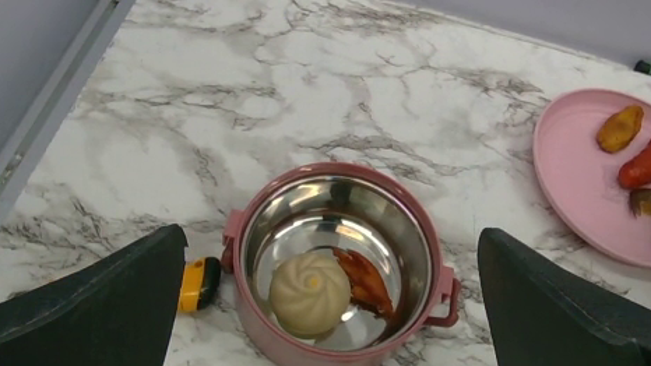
(1) To tow the pink plate at pixel x=574, y=166 closer to the centre of the photo, which side of it should the rope be tied to, left or right?
[A] right
[B] left
Solution: [B] left
(2) In normalised coordinates running from -1 at the left edge to +1 at the right edge, is the pink plate at pixel x=574, y=166's horizontal coordinate positive or negative?
[A] negative
[B] positive
Solution: [B] positive
